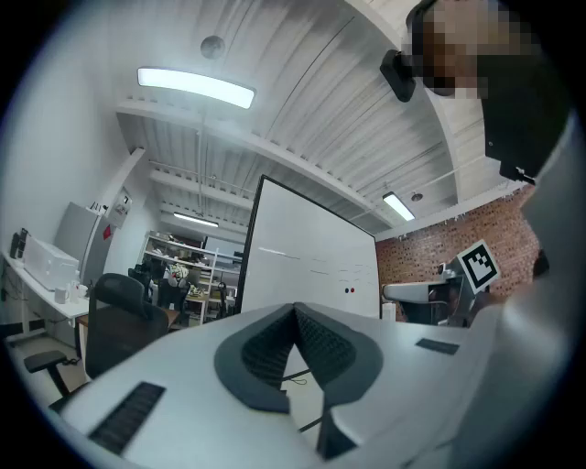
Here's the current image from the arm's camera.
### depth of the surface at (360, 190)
266.8 centimetres

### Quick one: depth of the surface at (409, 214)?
247.5 centimetres

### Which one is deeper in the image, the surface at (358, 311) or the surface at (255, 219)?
The surface at (358, 311)

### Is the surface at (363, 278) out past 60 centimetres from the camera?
Yes

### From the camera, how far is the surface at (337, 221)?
97.9 centimetres

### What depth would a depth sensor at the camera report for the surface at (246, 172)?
240.0 centimetres

